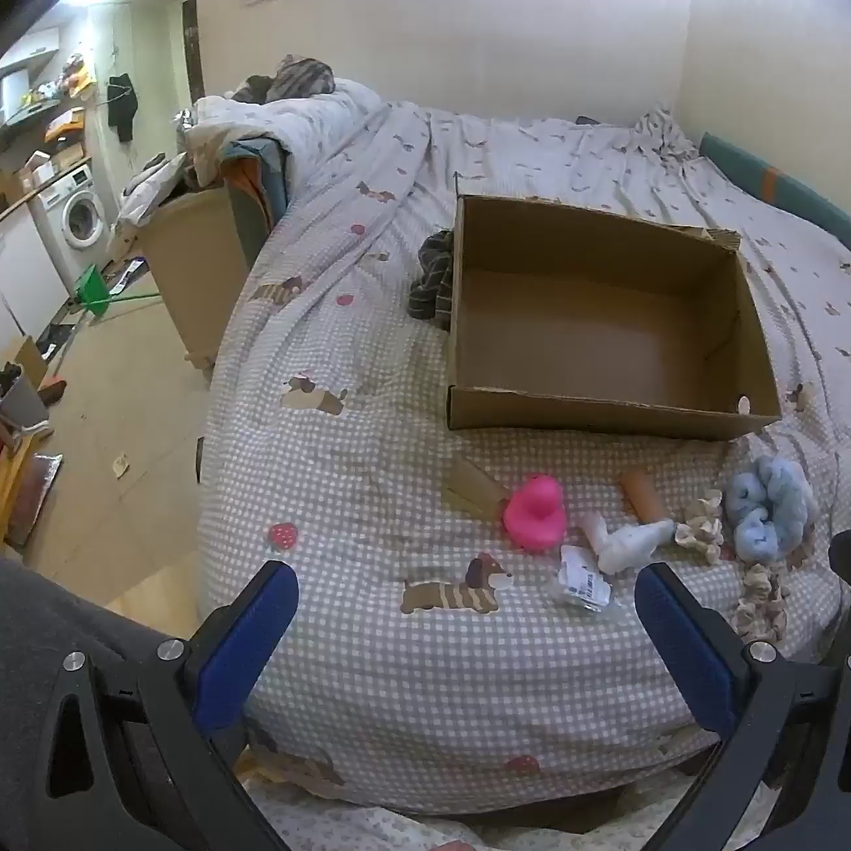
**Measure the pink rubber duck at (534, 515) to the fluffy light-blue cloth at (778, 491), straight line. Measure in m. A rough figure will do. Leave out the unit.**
0.21

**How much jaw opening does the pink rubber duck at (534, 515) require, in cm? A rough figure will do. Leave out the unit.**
4

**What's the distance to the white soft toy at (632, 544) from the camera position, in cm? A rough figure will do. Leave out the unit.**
25

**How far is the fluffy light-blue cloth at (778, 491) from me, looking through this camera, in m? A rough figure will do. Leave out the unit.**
0.26

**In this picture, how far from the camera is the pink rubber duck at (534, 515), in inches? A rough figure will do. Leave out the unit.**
11

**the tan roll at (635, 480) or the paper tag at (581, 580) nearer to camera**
paper tag

